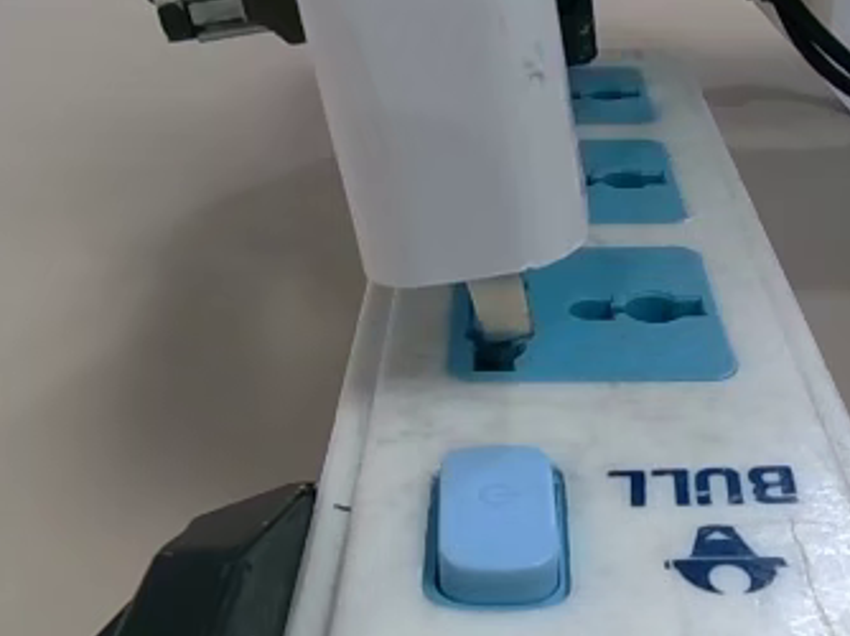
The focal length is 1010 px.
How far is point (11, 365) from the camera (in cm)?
16.9
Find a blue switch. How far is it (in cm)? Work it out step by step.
Pixel: (494, 512)
Edges: (433, 526), (563, 526)
Span in the image = 563 − 433 = 130 px
Physical span ≈ 1.1 cm
Distance = focal length × physical span ÷ span in the image = 1010 × 1.1 ÷ 130 = 8.5 cm
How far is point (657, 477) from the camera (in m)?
0.10
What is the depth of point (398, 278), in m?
0.10
